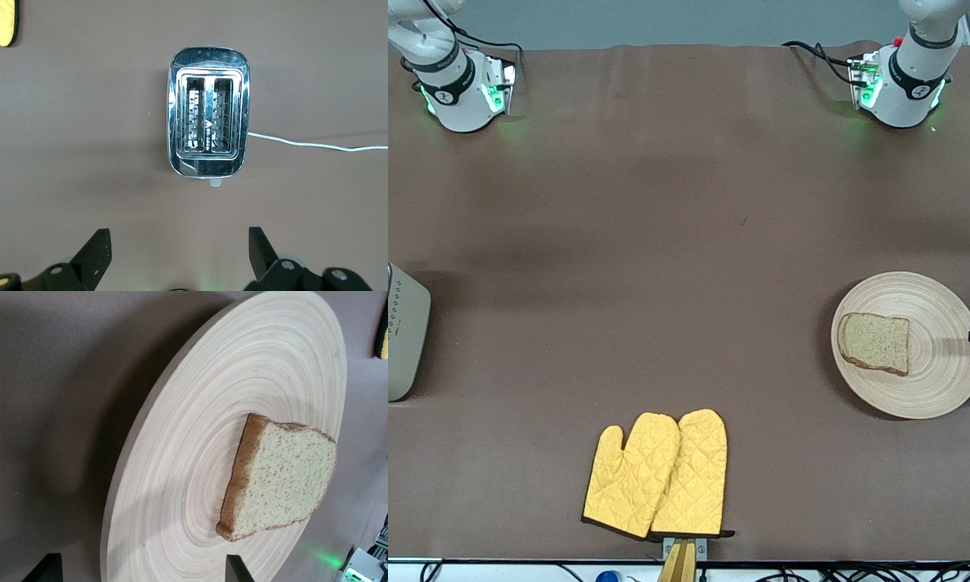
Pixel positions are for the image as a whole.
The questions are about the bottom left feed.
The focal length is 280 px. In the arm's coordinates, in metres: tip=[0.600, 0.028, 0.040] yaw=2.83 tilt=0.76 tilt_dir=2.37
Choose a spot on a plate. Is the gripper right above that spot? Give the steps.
Plate: at (181, 506)
Going straight down, the gripper lands at: (130, 559)
Gap right in the image ≈ 0.061 m
Gap up in the image ≈ 0.005 m
Image right, in the arm's axes = (cos(yaw), sin(yaw)) = (cos(2.83), sin(2.83)) = (-0.952, 0.307)
Image up, in the arm's axes = (-sin(yaw), cos(yaw)) = (-0.307, -0.952)
Move = gap right × image right + gap up × image up = 0.061 × (-0.952, 0.307) + 0.005 × (-0.307, -0.952) = (-0.060, 0.014) m
Target = tip + move = (0.600, 0.028) + (-0.060, 0.014) = (0.540, 0.042) m
Distance to move = √((-0.060)² + 0.014²) = 0.062 m
Lined up (within 0.02 m)? 0.062 ≥ 0.02, so no
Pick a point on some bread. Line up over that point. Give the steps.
Bread: at (284, 481)
Going straight down, the gripper lands at: (130, 559)
Gap right in the image ≈ 0.182 m
Gap up in the image ≈ -0.004 m
Image right, in the arm's axes = (cos(yaw), sin(yaw)) = (cos(2.83), sin(2.83)) = (-0.952, 0.307)
Image up, in the arm's axes = (-sin(yaw), cos(yaw)) = (-0.307, -0.952)
Move = gap right × image right + gap up × image up = 0.182 × (-0.952, 0.307) + (-0.004) × (-0.307, -0.952) = (-0.172, 0.060) m
Target = tip + move = (0.600, 0.028) + (-0.172, 0.060) = (0.428, 0.088) m
Distance to move = √((-0.172)² + 0.060²) = 0.182 m
Lined up before moving (within 0.02 m)? 0.182 ≥ 0.02, so no
